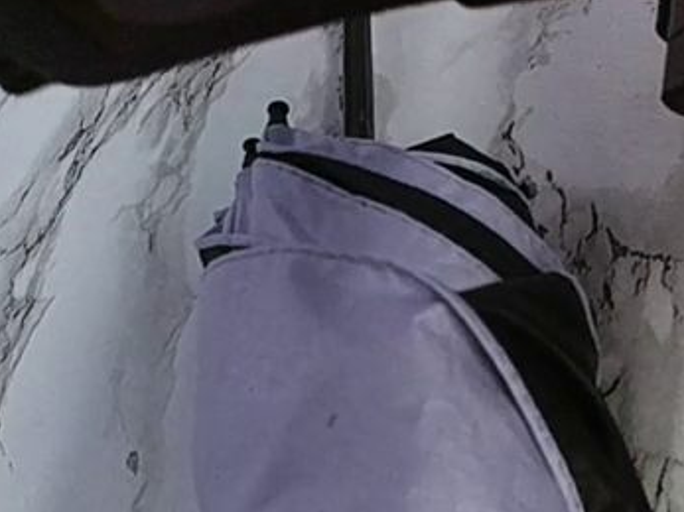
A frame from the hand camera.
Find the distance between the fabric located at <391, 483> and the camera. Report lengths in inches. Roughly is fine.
3 inches
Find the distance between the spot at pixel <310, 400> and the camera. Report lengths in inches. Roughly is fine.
3 inches
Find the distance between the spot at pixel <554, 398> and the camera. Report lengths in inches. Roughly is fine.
3 inches
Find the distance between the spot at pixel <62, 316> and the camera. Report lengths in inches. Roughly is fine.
7 inches
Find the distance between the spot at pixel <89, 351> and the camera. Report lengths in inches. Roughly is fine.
7 inches
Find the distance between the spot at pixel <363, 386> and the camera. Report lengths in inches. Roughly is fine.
3 inches
